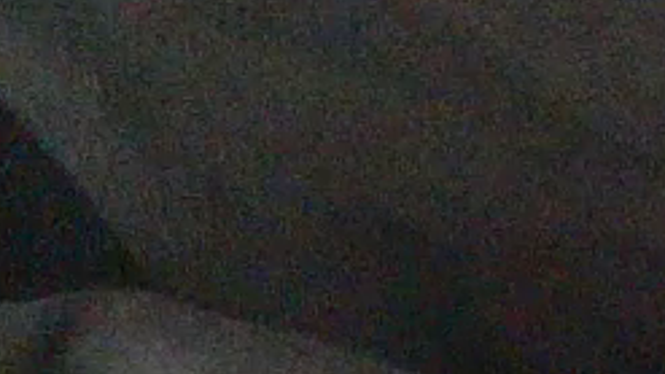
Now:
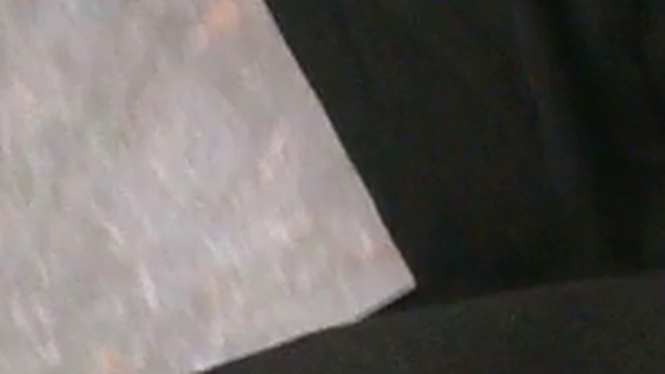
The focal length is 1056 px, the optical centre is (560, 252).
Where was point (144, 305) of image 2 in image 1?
out of view
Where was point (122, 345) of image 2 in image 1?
out of view
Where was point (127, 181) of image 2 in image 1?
out of view
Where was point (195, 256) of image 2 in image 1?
out of view
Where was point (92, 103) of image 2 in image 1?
out of view
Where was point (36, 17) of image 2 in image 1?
out of view
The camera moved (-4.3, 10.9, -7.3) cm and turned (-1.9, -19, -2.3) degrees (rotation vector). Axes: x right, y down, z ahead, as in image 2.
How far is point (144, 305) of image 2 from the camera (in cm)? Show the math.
In image 1: out of view, so can't triangulate
Depth ≈ 50.2 cm
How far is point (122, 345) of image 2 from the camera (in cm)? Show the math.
In image 1: out of view, so can't triangulate
Depth ≈ 53.0 cm
